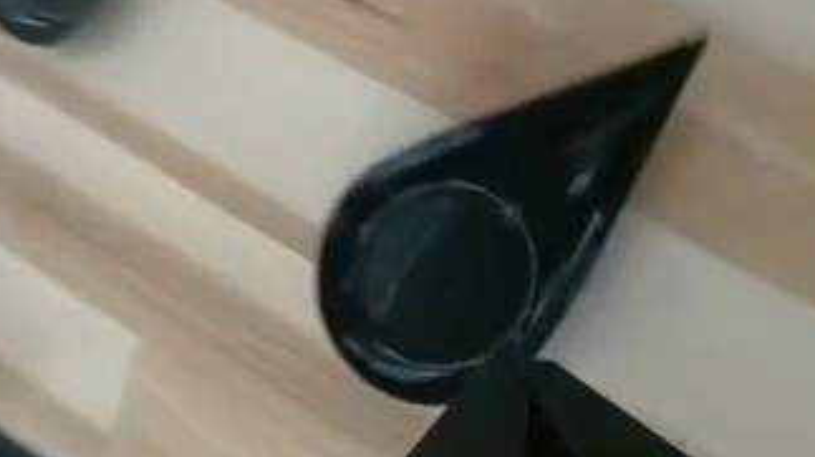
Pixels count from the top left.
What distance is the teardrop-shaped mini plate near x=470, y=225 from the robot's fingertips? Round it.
5 cm
